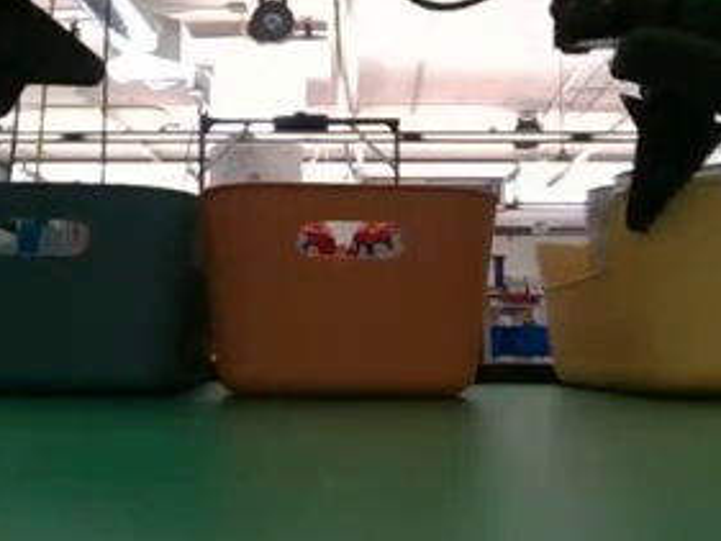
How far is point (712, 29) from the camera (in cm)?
42.9
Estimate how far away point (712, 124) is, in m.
0.427
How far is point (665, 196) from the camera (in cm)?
46.4
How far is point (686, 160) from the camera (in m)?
0.451
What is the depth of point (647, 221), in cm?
47.4
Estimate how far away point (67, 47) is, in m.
0.363
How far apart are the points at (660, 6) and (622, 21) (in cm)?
2.1
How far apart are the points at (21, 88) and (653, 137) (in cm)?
34.7
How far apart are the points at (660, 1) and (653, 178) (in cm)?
9.4
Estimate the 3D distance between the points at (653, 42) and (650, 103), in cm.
6.3
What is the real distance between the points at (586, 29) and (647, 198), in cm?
10.0
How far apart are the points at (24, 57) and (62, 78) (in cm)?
1.9
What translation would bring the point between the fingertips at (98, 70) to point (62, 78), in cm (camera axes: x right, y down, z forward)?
-1.7, 0.3, 0.3
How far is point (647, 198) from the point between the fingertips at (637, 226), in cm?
2.0
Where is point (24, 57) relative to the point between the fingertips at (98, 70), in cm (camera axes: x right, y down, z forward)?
-2.8, -0.3, -1.1
